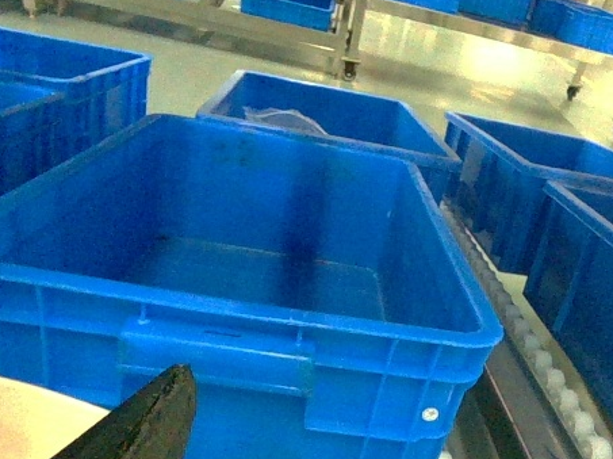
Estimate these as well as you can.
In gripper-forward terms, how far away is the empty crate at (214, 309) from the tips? 15.7 centimeters.
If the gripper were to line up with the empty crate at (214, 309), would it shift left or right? Left.
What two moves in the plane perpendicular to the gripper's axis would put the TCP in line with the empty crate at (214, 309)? 9.0 centimeters left, 9.2 centimeters down.
